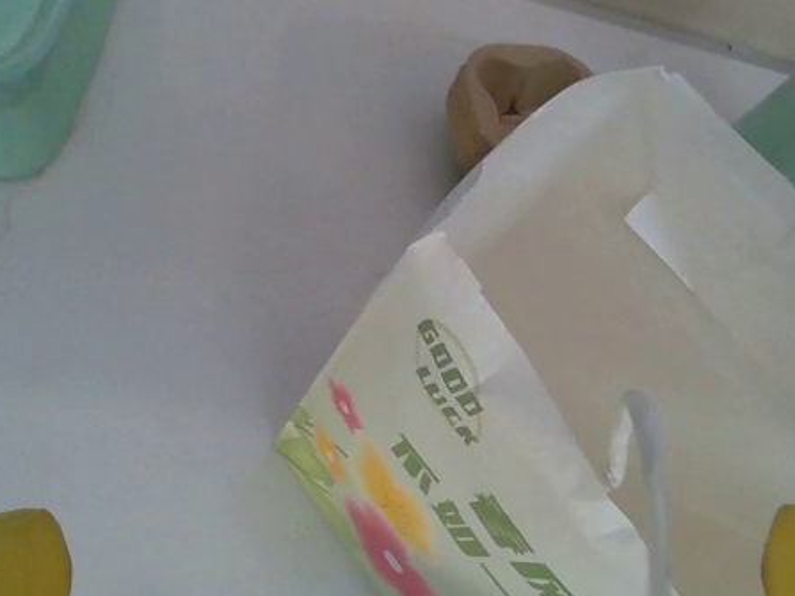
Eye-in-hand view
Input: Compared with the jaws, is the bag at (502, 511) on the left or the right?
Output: Right.
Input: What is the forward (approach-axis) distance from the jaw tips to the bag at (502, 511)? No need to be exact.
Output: 3 inches.
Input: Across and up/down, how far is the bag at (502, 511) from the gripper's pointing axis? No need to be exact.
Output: Right 1 inch, down 3 inches.
